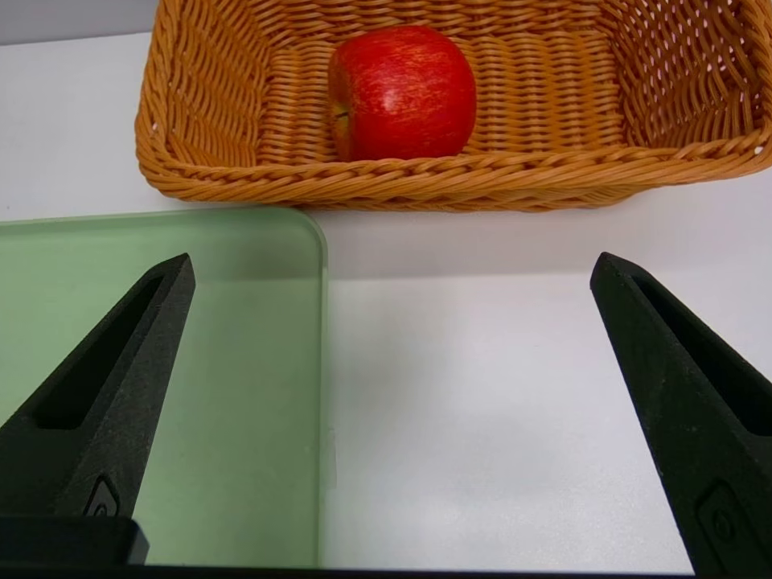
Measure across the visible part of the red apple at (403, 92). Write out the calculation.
Actual span ≈ 7.5 cm
Edge pixels: (329, 95), (475, 90)
Apparent span = √((475 - 329)² + (95 - 90)²) = 146 px
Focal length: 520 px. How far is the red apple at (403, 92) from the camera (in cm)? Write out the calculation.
Depth = focal length × actual span / apparent span = 520 × 7.5 / 146 = 26.7 cm
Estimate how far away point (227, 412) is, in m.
0.288
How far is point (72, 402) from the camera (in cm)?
7.8
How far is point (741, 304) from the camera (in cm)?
27.9
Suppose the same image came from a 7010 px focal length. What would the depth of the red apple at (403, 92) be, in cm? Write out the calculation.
Depth = focal length × actual span / apparent span = 7010 × 7.5 / 146 = 360.1 cm
